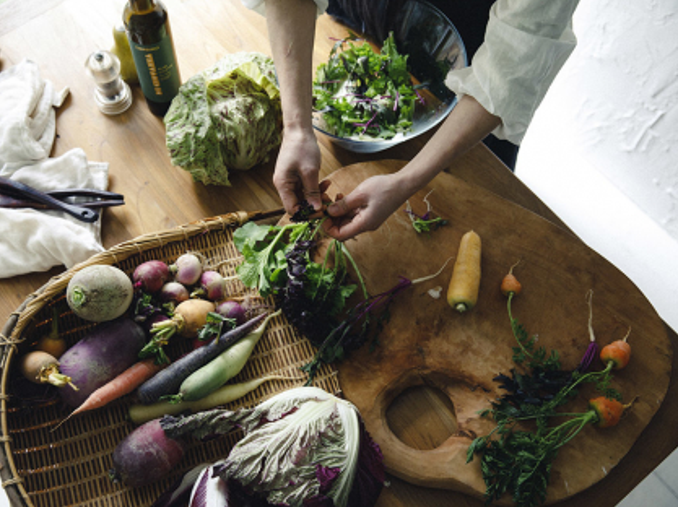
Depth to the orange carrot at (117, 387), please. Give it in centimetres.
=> 90.0
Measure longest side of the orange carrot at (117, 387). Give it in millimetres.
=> 167
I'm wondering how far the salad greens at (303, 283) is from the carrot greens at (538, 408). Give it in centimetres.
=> 36.6
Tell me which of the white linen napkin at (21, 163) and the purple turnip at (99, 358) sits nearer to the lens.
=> purple turnip
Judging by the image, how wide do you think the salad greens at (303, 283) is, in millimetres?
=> 127
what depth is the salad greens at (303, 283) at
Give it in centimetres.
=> 95.8
